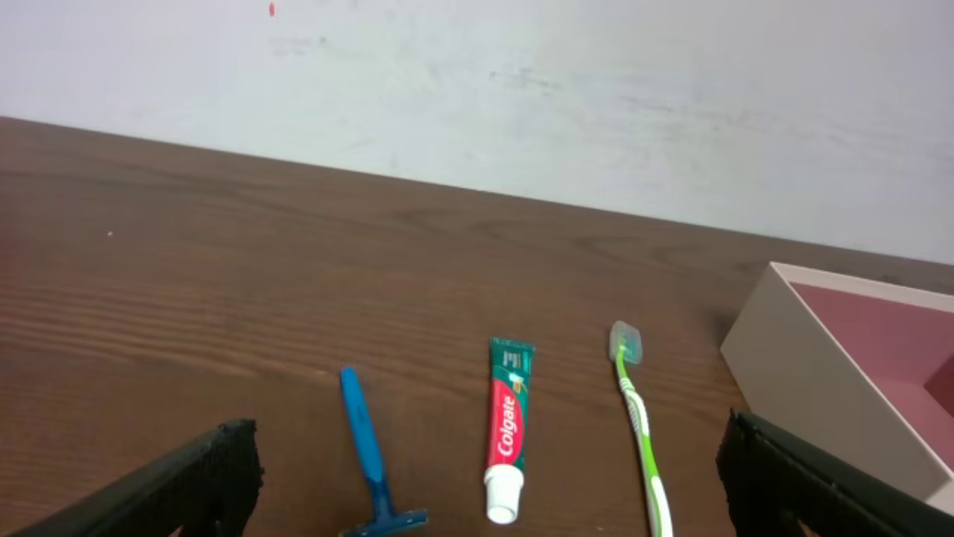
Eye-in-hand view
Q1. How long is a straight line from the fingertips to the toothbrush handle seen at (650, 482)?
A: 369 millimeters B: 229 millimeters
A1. B

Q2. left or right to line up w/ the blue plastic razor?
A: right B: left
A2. B

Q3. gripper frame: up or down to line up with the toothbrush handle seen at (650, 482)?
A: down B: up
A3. A

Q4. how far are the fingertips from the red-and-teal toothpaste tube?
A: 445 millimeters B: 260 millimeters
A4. B

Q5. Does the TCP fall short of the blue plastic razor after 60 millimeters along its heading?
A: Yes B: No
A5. A

